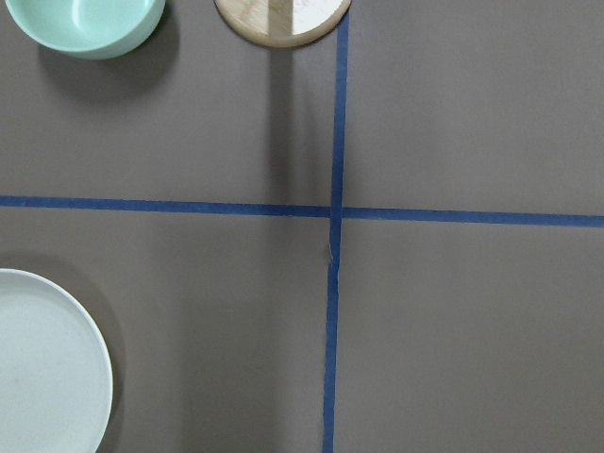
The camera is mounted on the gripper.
Quick one: depth of the point at (222, 420)? I need it in metres.
0.384m

Estimate the distance that separates the point at (64, 240) and the point at (222, 420). I need it in metres.
0.217m

Depth reading at the point at (513, 92)? I need it in metres.
0.388m

At what distance from the camera does the point at (303, 46) appear? I need it in metres.
0.400m

So is the point at (151, 142) further from the camera than 0.2m, would you say? (Y/N)
Y

